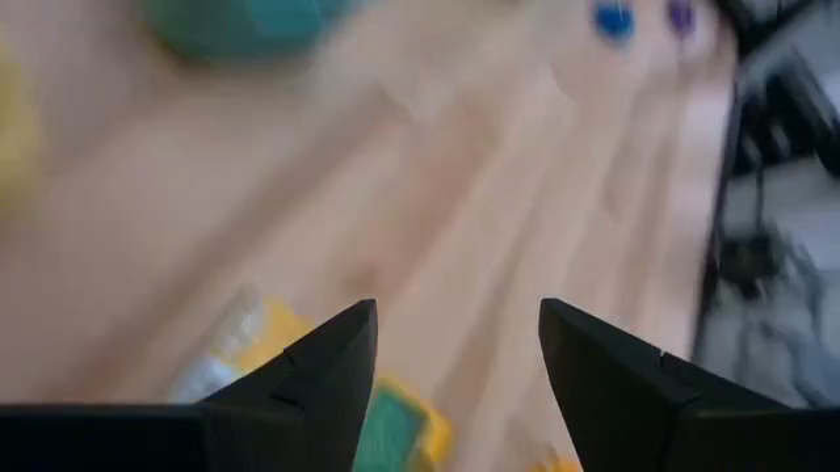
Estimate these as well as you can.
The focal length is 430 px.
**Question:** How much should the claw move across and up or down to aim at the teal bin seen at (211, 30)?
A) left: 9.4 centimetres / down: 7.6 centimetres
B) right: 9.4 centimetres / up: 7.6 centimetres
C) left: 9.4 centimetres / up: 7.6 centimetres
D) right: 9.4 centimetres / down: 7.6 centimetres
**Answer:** C

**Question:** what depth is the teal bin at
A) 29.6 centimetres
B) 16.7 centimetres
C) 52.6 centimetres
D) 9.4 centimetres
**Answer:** B

